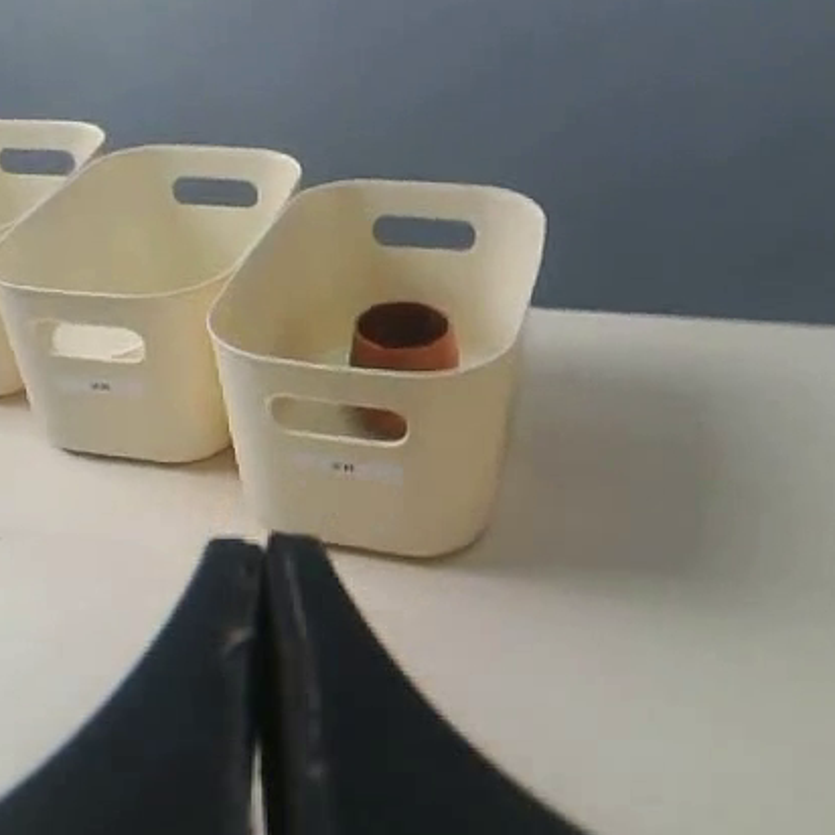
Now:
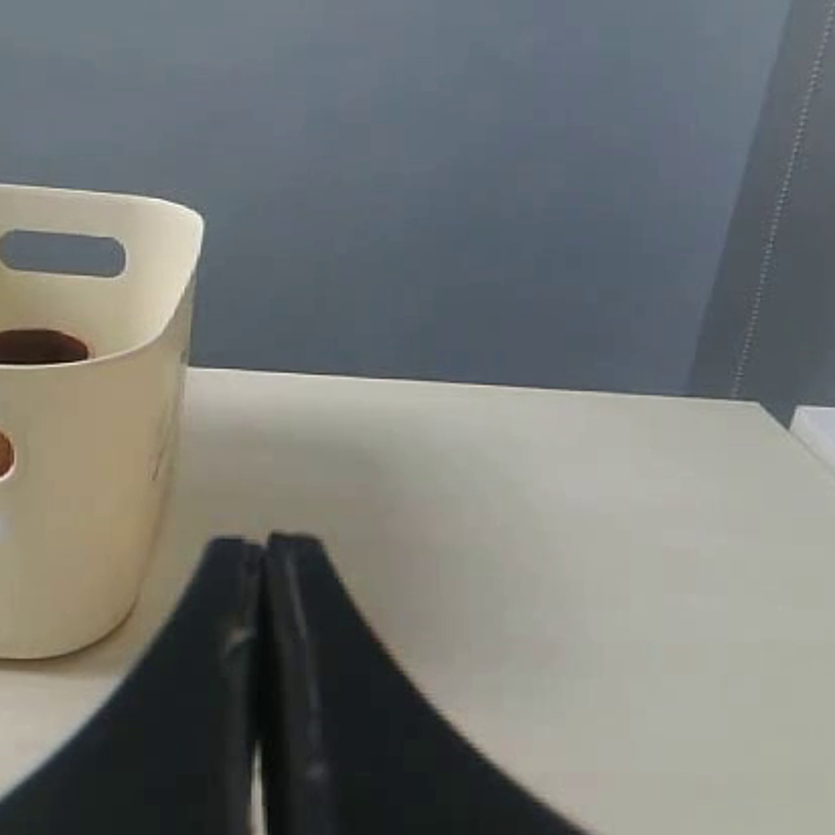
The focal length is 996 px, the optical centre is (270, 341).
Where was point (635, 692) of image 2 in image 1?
out of view
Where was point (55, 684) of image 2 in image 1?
[427, 575]
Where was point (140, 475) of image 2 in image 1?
[493, 437]
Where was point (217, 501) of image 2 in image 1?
[549, 440]
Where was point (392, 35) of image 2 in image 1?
out of view
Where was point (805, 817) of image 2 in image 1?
out of view
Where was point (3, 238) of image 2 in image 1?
[376, 222]
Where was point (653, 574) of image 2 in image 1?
out of view
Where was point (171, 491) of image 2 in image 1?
[511, 429]
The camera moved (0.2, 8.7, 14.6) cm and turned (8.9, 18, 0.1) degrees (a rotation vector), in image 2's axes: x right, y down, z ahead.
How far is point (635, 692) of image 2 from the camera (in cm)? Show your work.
Match in image 1: out of view, so can't triangulate
Depth ≈ 42.9 cm
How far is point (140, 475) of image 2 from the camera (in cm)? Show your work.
Match in image 1: (493, 437)
Lens distortion: small
With the camera's turn undone = (493, 437) rotated by (-8.9, -18, -0.1) degrees = (178, 594)
Shift in y = 594 − 475 = 119 px
Pixels from centre = 594 − 341 = 253 px
Depth = (focal length × move down − pixels from centre × move ahead) ÷ shift = (996 × 8.7 − 253 × 14.6) ÷ 119 = (8665.2 − 3693.8) ÷ 119 = 4971.4 ÷ 119 = 41.8 cm
